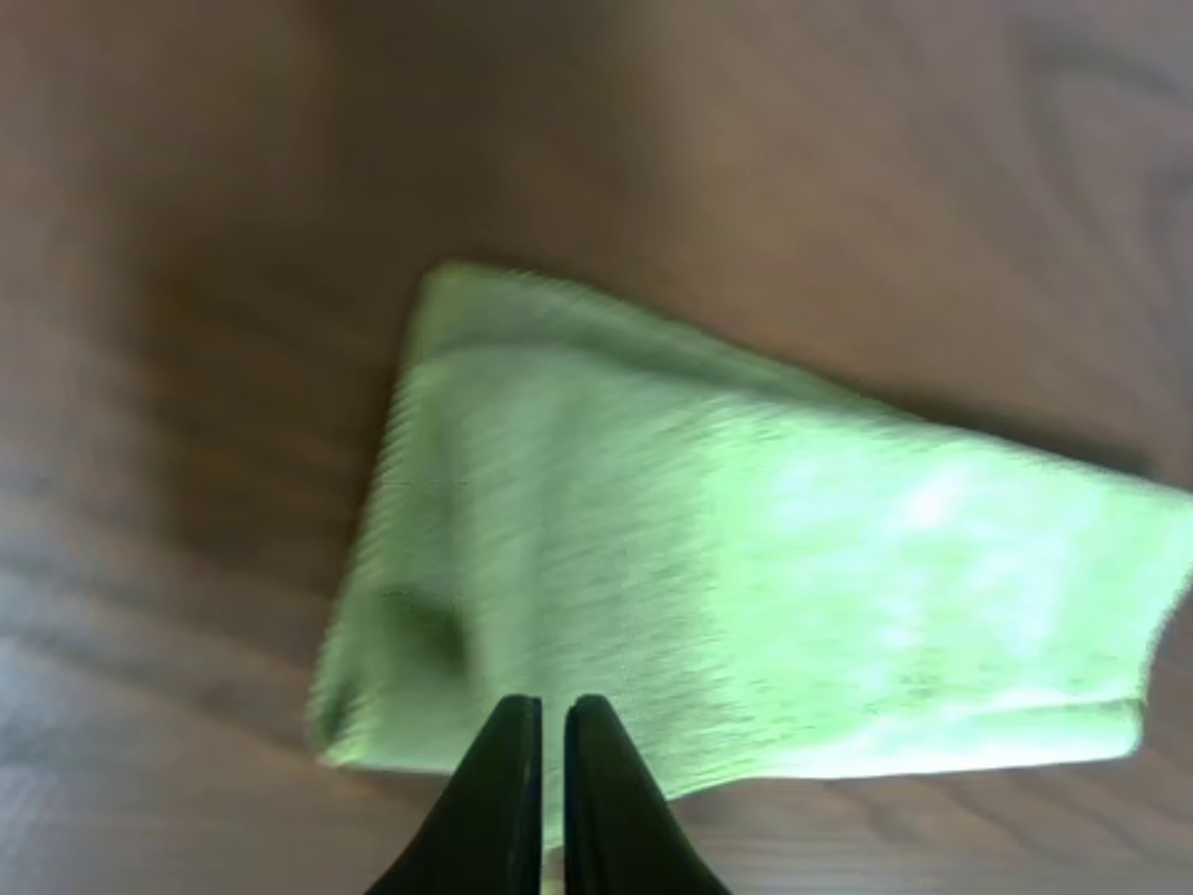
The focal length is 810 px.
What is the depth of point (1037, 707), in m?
0.29
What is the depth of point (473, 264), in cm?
16.7
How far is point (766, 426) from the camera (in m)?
0.20
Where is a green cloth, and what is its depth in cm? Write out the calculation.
Pixel: (853, 592)
Edge pixels: (693, 789), (831, 385)
Size in pixels = sqrt((831 - 693)**2 + (789 - 385)**2) = 427 px
Actual size ~ 11.7 cm
Depth = focal length * actual size / size in pixels = 810 * 11.7 / 427 = 22.2 cm
